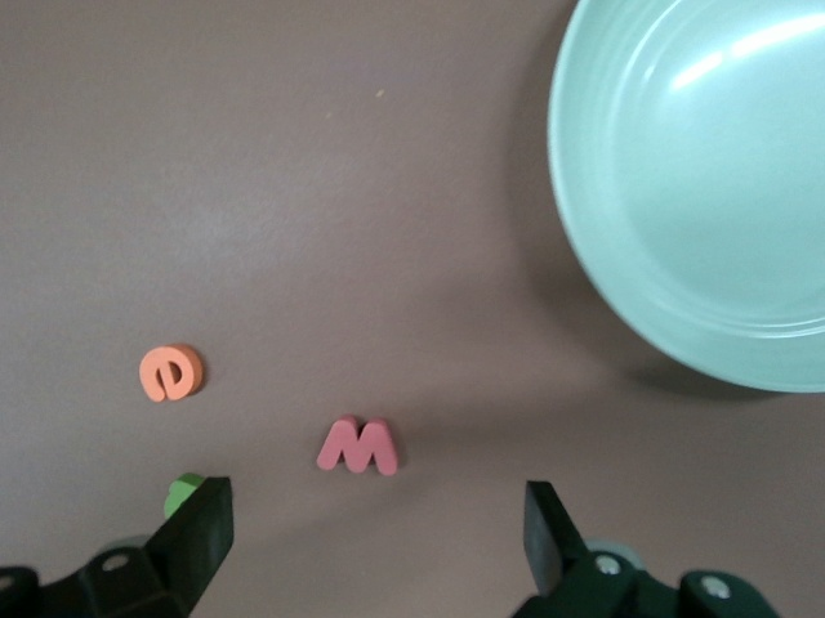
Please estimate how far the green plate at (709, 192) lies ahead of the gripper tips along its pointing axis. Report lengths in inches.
About 1.8in.
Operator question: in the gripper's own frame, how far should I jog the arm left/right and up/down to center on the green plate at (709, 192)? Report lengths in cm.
Go 13.0cm right and 10.3cm up.
